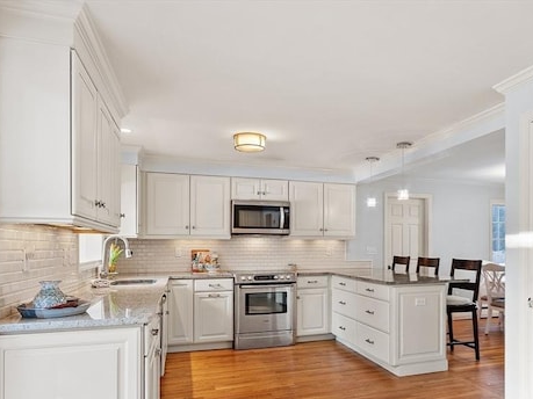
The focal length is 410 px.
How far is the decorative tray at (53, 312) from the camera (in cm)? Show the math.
Endpoints: (17, 312), (89, 307)
Physical span ≈ 34.5 cm
Span in pixels = √((89 - 17)² + (312 - 307)²) = 72 px
Depth = focal length × physical span / span in pixels = 410 × 34.5 / 72 = 196.5 cm
